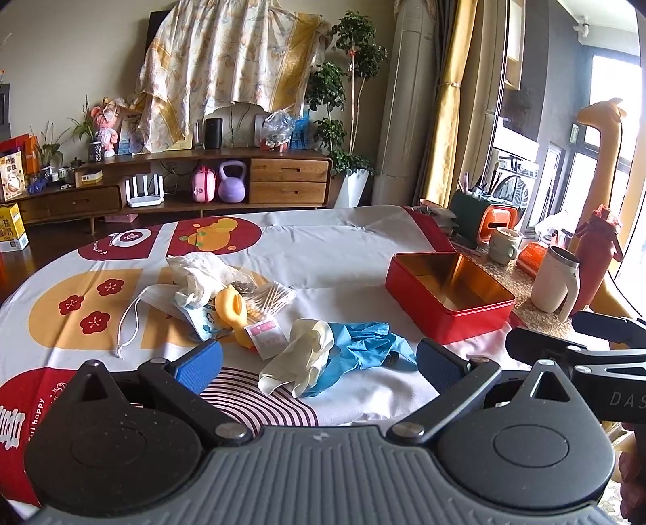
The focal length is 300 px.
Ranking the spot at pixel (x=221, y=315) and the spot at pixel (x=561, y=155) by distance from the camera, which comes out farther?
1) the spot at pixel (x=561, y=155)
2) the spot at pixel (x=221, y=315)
1)

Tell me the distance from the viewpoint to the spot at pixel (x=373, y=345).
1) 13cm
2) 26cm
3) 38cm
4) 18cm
3)

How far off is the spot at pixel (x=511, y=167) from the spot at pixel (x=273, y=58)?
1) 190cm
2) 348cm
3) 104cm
1)

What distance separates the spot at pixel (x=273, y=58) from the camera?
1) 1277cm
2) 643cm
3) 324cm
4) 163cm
4)

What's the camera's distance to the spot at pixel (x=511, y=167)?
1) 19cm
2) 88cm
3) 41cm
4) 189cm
4)

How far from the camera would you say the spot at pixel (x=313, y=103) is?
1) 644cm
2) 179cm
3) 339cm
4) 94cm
2)

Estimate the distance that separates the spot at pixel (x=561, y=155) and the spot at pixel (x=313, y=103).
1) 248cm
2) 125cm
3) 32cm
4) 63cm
1)

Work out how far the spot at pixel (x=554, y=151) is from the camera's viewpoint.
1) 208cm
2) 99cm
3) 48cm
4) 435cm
1)

